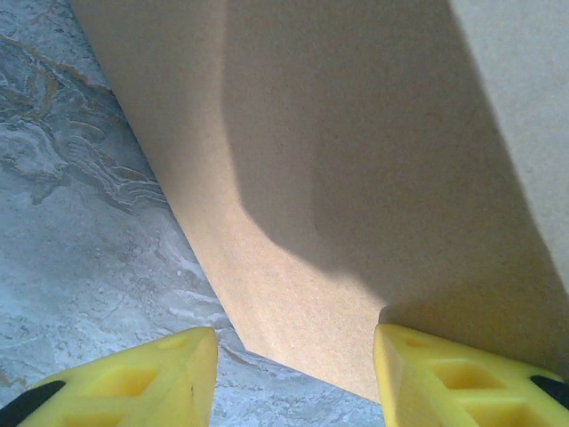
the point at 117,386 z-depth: 2.8 inches
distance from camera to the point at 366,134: 2.6 inches
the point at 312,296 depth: 4.5 inches
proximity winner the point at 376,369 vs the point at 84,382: the point at 84,382
